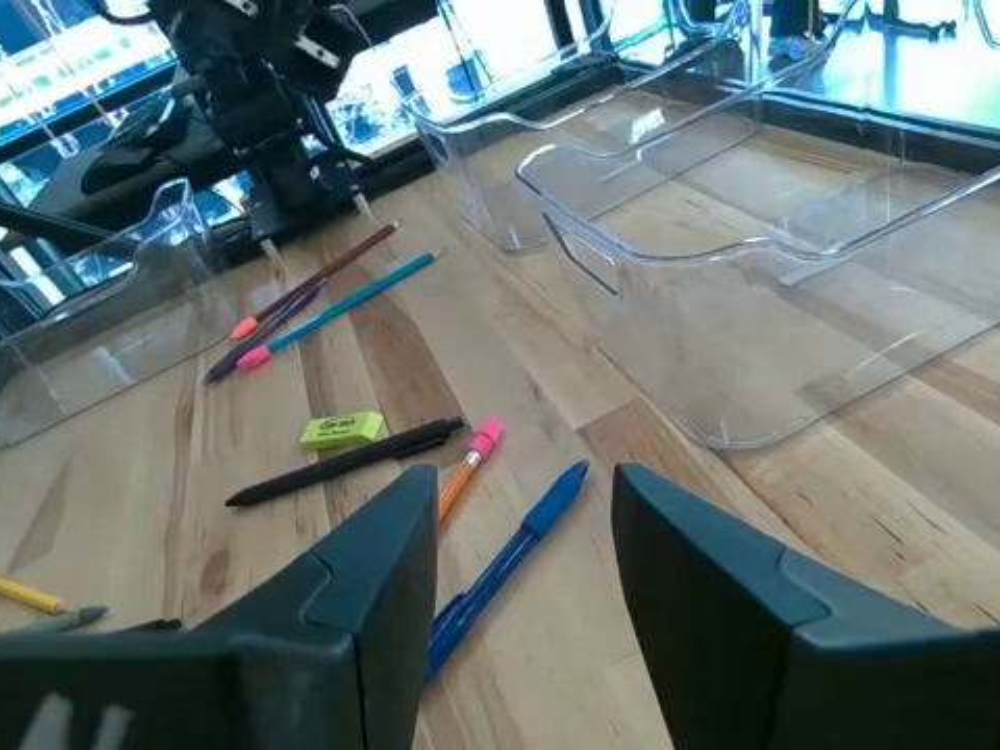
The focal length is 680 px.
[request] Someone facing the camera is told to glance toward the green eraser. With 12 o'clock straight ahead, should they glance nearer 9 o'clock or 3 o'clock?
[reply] 3 o'clock
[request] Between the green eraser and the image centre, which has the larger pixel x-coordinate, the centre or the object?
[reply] the centre
